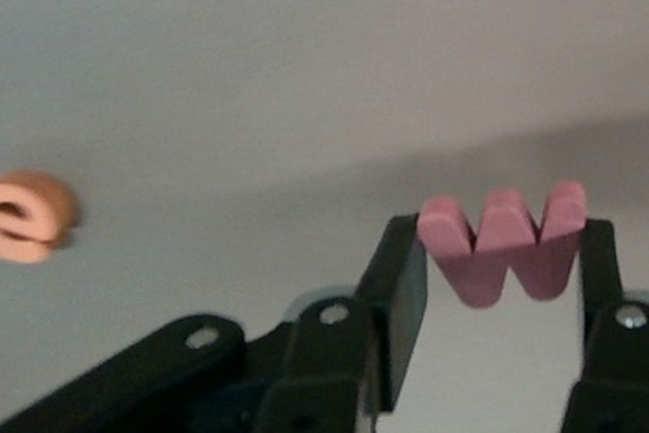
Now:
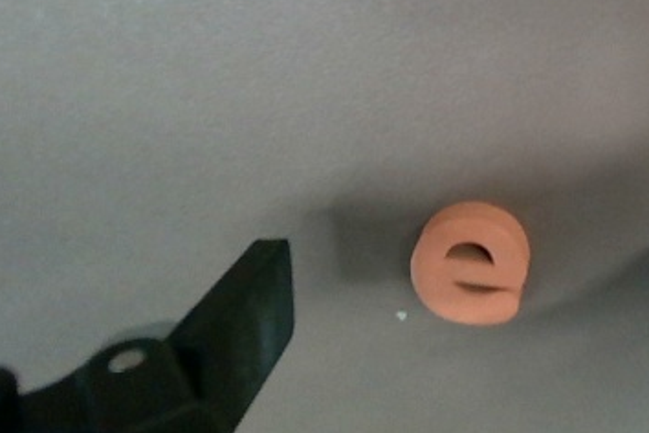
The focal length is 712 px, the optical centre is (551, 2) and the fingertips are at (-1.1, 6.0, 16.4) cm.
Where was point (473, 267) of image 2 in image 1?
[12, 219]
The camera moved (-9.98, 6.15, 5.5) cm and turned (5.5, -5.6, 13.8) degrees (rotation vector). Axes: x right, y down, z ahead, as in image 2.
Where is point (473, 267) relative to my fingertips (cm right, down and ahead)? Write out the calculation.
Same point in image 1: (12, 219)
Lens distortion: small
Corrected for the turn = (12, 219) rotated by (-5.5, 5.6, -13.8) degrees = (166, 393)
Disparity in x = 166 - 473 = -307 px
Pixels from centre = 166 - 551 = -385 px
Depth = (focal length * move right - pixels from centre * move ahead) / disparity = (712 * (-9.98) - (-385) * 5.5) / (-307) = (-7105.76 - (-2117.5)) / (-307) = -4988.26 / (-307) = 16.2 cm
Right of the camera = (x - centre x) * depth / focal length = (473 - 551) * 16.2 / 712 = -1.8 cm
Down from the camera = (y - centre y) * depth / focal length = (267 - 2) * 16.2 / 712 = 6.0 cm
From the fingertips = (right, down, depth) - fingertips = (-1.8, 6.0, 16.2) - (-1.1, 6.0, 16.4) = (-0.7, 0.0, -0.2) cm
Would closing now pinch that exact spot? yes
